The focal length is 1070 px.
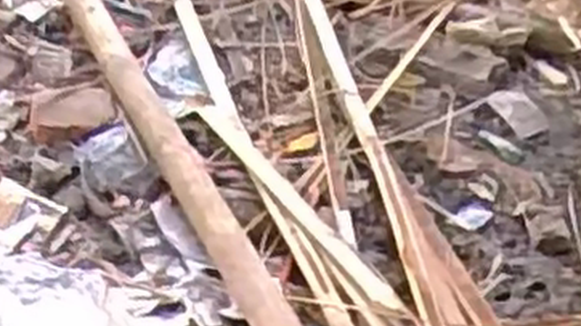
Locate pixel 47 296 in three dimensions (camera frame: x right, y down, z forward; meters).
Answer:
(-0.236, 0.130, 1.023)

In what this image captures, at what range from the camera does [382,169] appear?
3.849ft

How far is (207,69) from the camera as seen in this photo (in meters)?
1.272

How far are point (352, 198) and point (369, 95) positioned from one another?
0.154 m

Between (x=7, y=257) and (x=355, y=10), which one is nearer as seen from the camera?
(x=7, y=257)

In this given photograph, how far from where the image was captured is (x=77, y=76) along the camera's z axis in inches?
48.65

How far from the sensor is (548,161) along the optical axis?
4.016ft

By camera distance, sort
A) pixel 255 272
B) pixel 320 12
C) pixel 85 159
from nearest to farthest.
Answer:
pixel 255 272 → pixel 85 159 → pixel 320 12

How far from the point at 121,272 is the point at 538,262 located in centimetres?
41.9

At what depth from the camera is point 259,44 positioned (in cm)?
131.9

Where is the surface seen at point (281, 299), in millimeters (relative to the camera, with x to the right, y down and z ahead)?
(-9, 126, 997)

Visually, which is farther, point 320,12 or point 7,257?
point 320,12

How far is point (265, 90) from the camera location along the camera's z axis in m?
1.282

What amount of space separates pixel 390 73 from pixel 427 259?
0.280 metres

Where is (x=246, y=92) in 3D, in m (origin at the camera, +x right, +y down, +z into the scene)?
(-0.053, -0.084, 1.276)

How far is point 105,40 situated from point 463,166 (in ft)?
1.435

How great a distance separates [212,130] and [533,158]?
358mm

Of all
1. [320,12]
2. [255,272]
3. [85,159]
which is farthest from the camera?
[320,12]

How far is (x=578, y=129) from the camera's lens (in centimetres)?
126.2

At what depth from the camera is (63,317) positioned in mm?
1005

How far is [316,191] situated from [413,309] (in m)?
0.180

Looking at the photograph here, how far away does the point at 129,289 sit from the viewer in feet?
3.423
